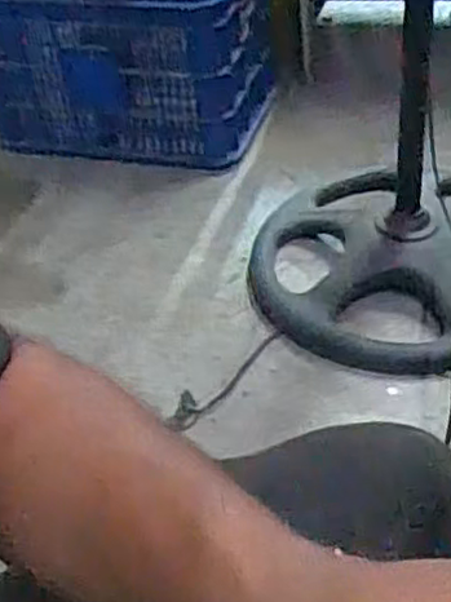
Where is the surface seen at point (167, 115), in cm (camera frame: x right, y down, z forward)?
(-10.1, -32.4, 154.2)

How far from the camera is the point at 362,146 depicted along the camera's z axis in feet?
5.252

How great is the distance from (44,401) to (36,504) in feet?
0.150

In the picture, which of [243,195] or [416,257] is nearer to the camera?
[416,257]

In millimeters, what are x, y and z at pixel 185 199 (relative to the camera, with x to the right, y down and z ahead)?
(-67, -172, 1493)

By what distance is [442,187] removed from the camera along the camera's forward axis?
1.458m

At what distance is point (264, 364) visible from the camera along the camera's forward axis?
1.269 m

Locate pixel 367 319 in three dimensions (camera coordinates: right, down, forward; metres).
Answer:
(0.206, 0.027, 1.269)

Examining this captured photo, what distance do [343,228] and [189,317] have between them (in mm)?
278

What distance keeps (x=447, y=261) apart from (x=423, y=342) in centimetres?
16.6

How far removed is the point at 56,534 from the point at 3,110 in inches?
58.44

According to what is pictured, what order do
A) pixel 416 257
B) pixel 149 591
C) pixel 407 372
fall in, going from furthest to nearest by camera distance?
1. pixel 416 257
2. pixel 407 372
3. pixel 149 591

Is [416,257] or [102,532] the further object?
[416,257]

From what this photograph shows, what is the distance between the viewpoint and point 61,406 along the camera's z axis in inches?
13.92

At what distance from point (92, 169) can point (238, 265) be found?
1.317ft

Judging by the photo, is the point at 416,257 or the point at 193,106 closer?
the point at 416,257

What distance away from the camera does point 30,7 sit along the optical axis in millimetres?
1492

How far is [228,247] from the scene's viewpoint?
1.414 meters

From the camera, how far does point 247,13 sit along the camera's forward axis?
145.5 cm

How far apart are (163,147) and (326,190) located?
1.003ft

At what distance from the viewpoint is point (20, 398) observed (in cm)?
35.2

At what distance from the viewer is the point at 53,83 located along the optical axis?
1.584 m

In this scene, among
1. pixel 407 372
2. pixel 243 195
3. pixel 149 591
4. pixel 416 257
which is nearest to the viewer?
pixel 149 591
